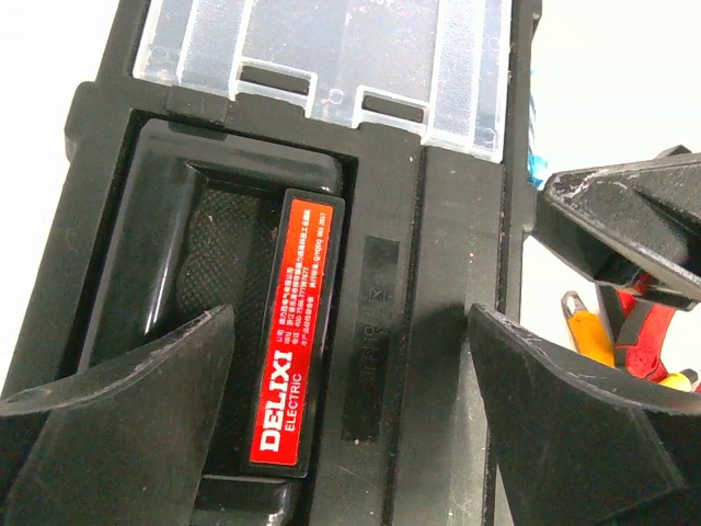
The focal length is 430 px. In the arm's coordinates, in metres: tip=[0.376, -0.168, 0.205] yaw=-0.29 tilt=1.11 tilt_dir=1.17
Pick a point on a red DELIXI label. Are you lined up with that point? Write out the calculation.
Red DELIXI label: pixel (290, 351)
Spot straight below the gripper: (347, 316)
Gap right in the image ≈ -0.019 m
Gap up in the image ≈ -0.012 m
Image right, in the arm's axes = (cos(yaw), sin(yaw)) = (cos(-0.29), sin(-0.29)) = (0.958, -0.286)
Image up, in the arm's axes = (-sin(yaw), cos(yaw)) = (0.286, 0.958)
Move = gap right * image right + gap up * image up = -0.019 * (0.958, -0.286) + (-0.012) * (0.286, 0.958) = (-0.022, -0.006) m
Target = tip + move = (0.376, -0.168) + (-0.022, -0.006) = (0.354, -0.174) m
Length of the move = sqrt((-0.022)^2 + (-0.006)^2) = 0.023 m
Lined up (within 0.02 m)? 0.023 >= 0.02, so no
